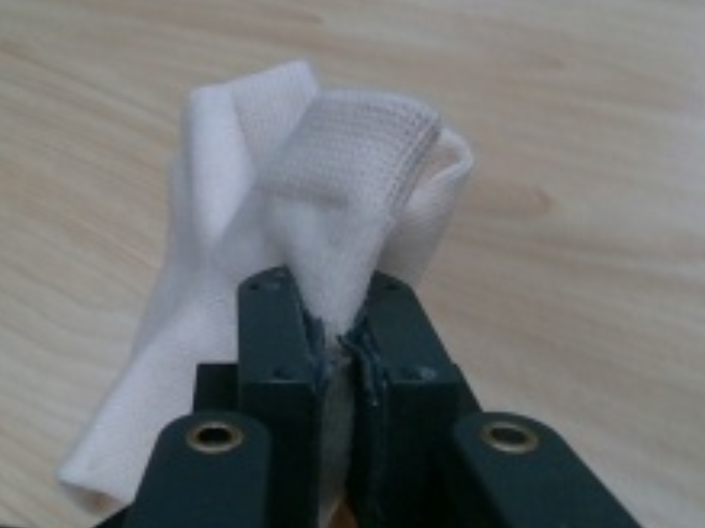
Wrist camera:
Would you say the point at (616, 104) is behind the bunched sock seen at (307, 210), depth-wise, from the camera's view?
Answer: Yes.
